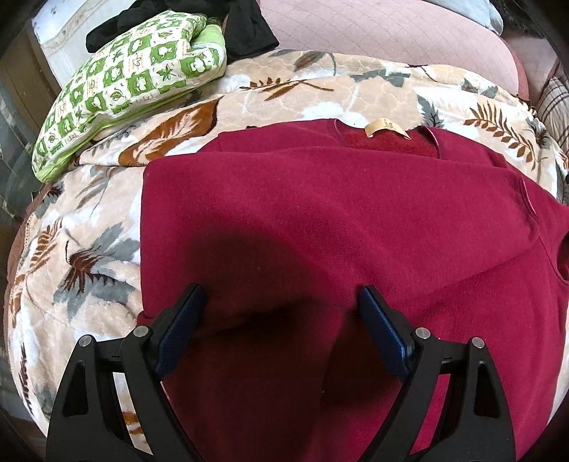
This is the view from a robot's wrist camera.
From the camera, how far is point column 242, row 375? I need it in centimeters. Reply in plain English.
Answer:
Approximately 9.5 cm.
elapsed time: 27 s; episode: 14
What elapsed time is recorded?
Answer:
27 s
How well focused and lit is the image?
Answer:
Fairly sharp and evenly lit.
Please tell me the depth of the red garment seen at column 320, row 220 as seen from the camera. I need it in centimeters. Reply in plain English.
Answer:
Estimated at 11.9 cm.
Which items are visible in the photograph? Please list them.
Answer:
A dark red garment, a leaf-patterned cloth, a green and white patterned cushion or bundle, some black fabric, a pink padded surface and two black gripper fingers are visible.
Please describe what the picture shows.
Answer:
A black two-fingered gripper is positioned over a dark red garment lying partly folded on a cloth with a leaf pattern.
